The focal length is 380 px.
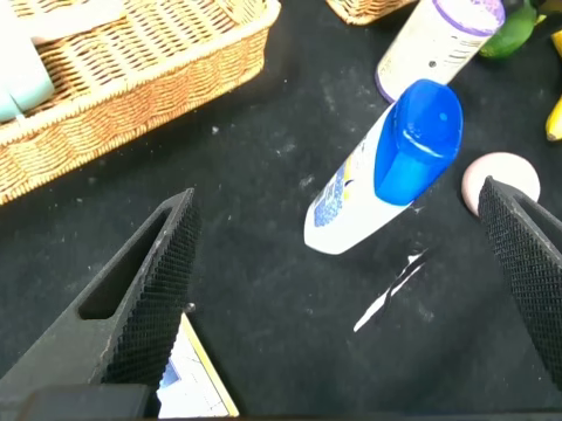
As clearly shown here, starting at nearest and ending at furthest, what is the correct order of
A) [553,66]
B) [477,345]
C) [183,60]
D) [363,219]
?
[363,219] → [183,60] → [477,345] → [553,66]

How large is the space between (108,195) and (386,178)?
210 millimetres

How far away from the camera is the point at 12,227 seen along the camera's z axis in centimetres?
27.0

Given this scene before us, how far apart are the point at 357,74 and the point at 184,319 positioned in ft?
0.922

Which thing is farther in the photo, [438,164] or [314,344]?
[314,344]

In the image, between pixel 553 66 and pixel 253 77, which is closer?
pixel 253 77

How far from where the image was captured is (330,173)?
0.334m

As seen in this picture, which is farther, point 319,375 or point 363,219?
point 319,375

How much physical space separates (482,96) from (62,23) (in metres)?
0.409

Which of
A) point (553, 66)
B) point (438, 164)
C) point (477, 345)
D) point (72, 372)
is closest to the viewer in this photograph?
point (72, 372)

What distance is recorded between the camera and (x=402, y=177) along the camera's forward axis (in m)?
0.173

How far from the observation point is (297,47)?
373 millimetres

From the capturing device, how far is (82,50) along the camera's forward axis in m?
0.314

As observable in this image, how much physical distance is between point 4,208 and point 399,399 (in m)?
0.317

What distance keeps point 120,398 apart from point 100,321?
0.064 feet

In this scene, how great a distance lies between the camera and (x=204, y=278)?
284 millimetres

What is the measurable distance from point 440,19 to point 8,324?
0.372 m

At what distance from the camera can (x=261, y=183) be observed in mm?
317

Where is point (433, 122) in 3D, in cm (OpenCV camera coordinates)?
(7.0, -4.0, 16.6)

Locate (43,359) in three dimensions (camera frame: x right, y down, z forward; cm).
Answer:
(-4.2, 2.6, 7.0)

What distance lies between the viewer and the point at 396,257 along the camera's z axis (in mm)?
321

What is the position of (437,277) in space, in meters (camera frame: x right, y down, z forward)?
(0.138, 0.059, 0.323)

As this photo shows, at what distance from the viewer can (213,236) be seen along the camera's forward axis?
0.967 feet
